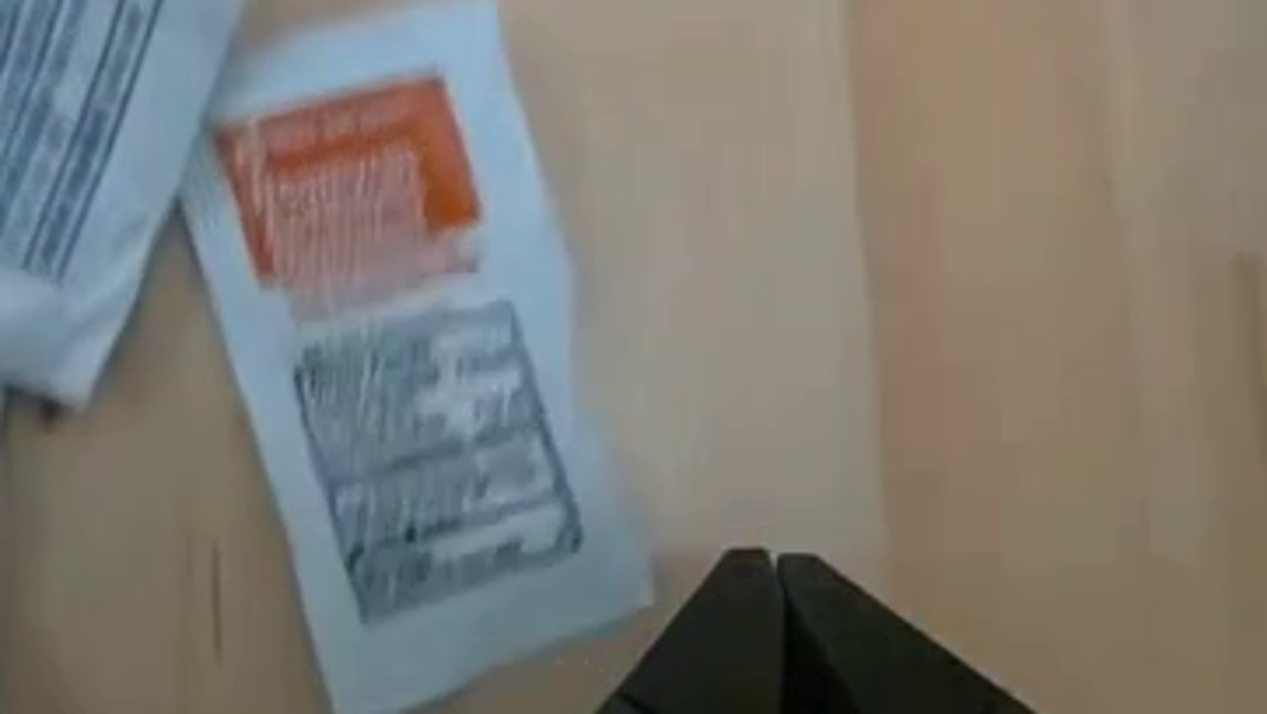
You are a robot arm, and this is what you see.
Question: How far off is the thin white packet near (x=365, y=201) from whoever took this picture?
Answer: 11cm

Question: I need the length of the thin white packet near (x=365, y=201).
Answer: 6cm

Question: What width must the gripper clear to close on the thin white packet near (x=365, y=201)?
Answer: 3cm

